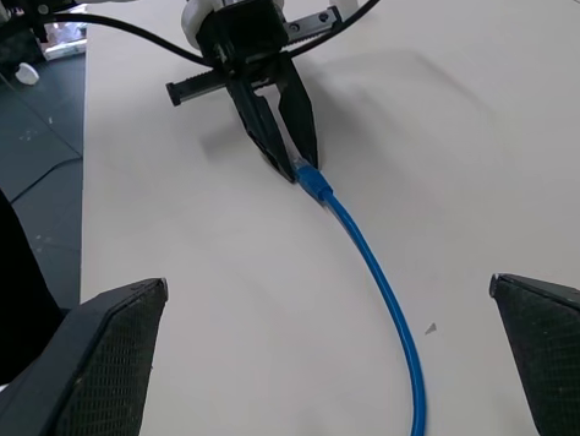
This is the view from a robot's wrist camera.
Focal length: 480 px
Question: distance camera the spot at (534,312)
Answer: 3.4 inches

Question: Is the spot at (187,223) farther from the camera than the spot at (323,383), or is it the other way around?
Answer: the spot at (187,223)

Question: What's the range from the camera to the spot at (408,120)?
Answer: 12.1 inches

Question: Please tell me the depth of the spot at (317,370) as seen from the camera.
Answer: 8.1 inches

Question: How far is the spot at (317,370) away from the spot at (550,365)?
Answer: 5.4 inches

